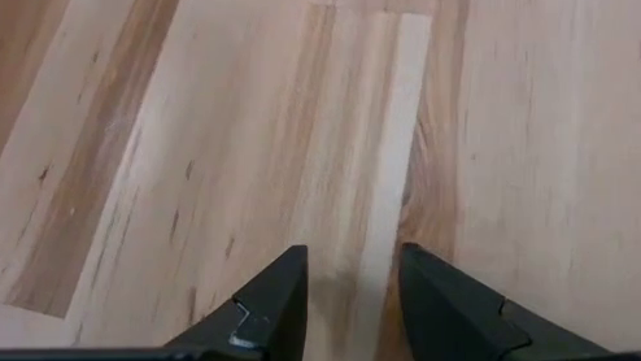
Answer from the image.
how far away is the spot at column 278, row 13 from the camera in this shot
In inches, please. Depth: 5.2 in.
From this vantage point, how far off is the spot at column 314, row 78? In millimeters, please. It's about 121 mm away.
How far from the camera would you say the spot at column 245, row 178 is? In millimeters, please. Roughly 114 mm.
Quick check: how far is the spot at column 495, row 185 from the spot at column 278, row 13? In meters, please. Roughly 0.082 m.
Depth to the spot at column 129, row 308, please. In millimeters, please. 109 mm from the camera.
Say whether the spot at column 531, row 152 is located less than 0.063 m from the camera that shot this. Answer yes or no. No.
